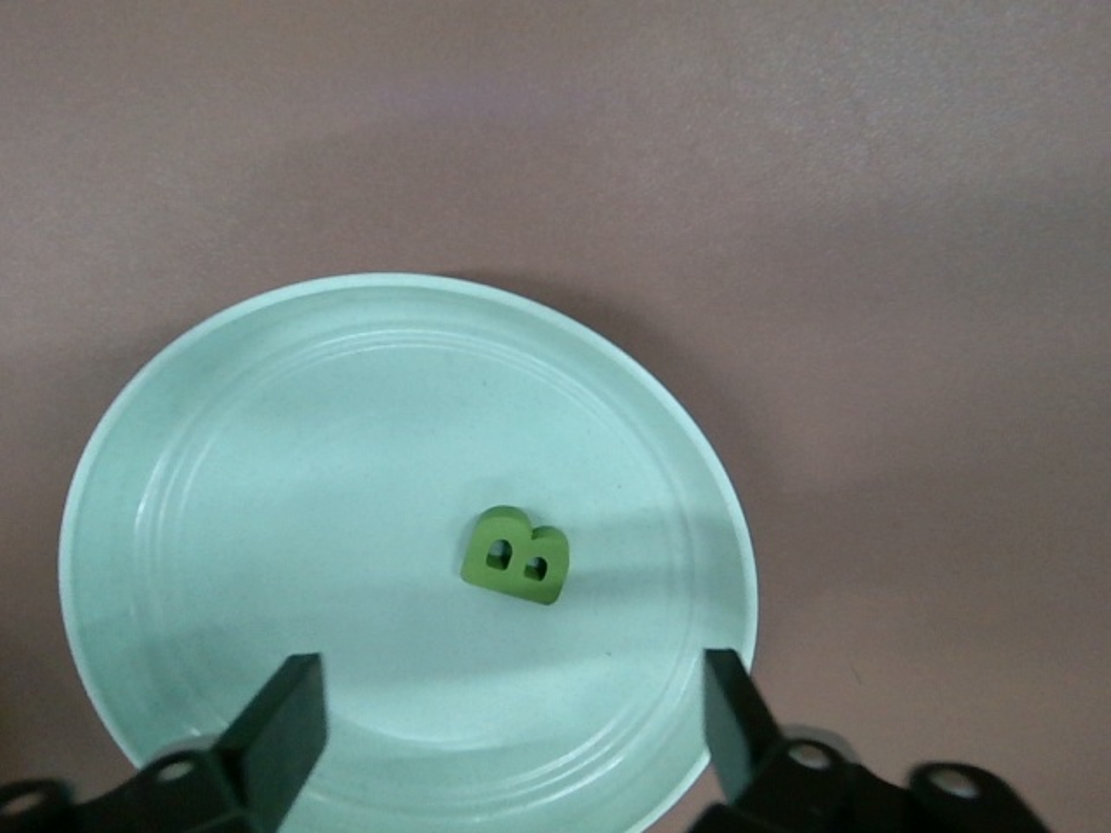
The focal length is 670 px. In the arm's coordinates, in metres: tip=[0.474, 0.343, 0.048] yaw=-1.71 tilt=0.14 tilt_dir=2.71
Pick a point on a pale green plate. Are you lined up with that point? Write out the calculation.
Pale green plate: at (209, 471)
Spot straight below the gripper: (527, 584)
Offset right in the image ≈ -0.095 m
Offset up in the image ≈ 0.035 m
Image right, in the arm's axes = (cos(yaw), sin(yaw)) = (cos(-1.71), sin(-1.71)) = (-0.139, -0.990)
Image up, in the arm's axes = (-sin(yaw), cos(yaw)) = (0.990, -0.139)
Move = offset right × image right + offset up × image up = -0.095 × (-0.139, -0.990) + 0.035 × (0.990, -0.139) = (0.048, 0.089) m
Goal = tip + move = (0.474, 0.343) + (0.048, 0.089) = (0.522, 0.432) m
Distance to move = √(0.048² + 0.089²) = 0.101 m
Lined up (within 0.02 m)? 0.101 ≥ 0.02, so no
